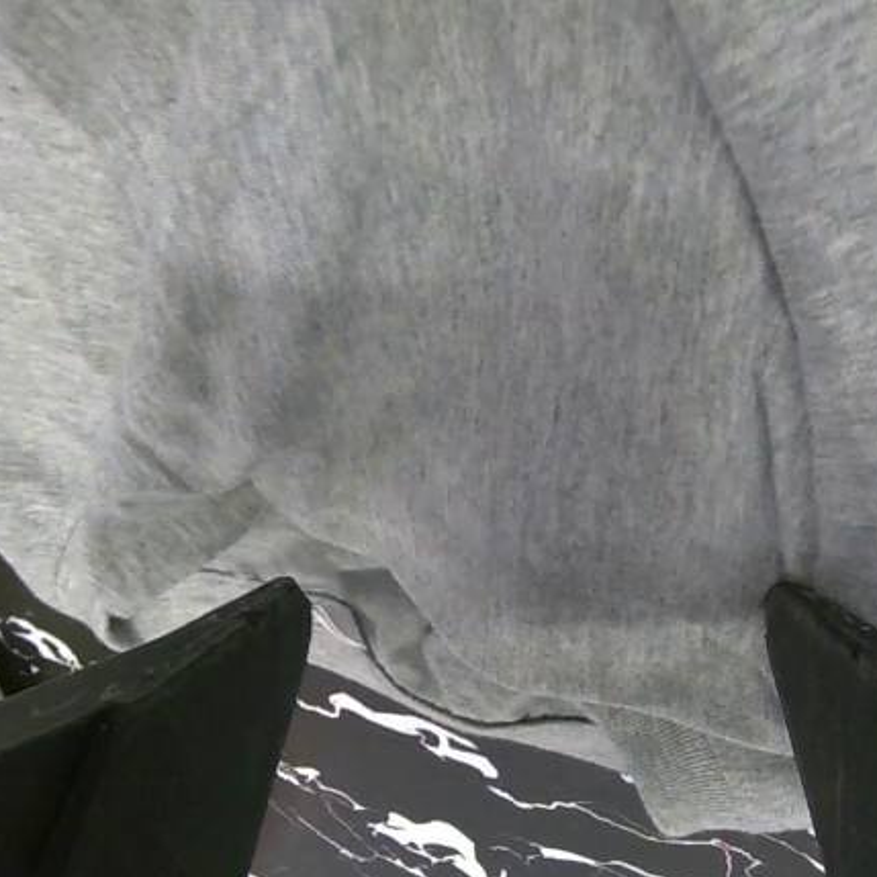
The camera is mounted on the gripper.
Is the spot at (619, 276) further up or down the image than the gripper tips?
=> In the image, the spot at (619, 276) appears further up.
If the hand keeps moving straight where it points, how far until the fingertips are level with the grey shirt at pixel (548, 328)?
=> I'd say 24 mm.
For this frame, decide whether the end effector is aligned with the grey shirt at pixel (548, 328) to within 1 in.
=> No
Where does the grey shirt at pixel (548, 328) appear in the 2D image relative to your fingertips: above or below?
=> The grey shirt at pixel (548, 328) appears above the fingertips in the 2D image.
